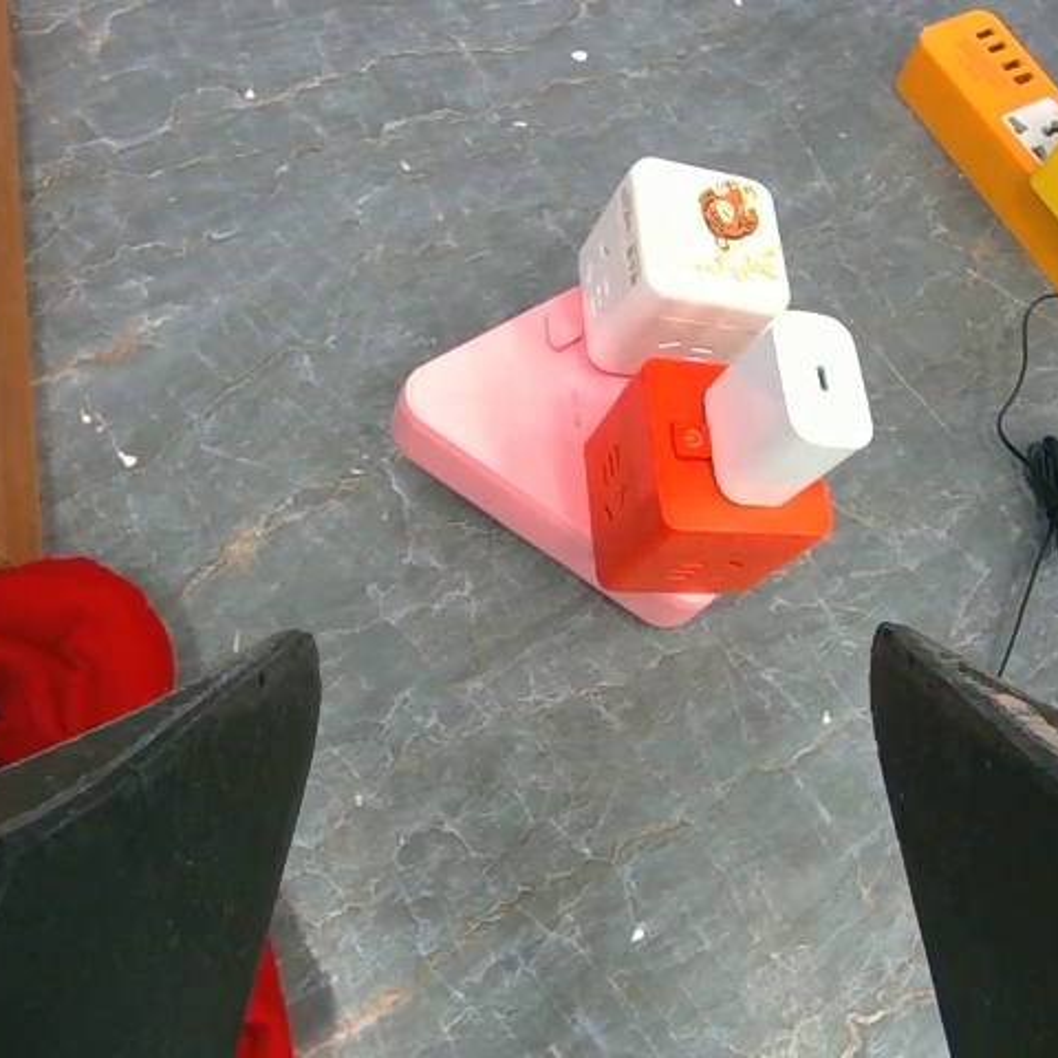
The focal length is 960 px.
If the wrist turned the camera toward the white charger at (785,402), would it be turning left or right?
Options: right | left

right

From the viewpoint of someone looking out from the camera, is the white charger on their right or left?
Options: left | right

right

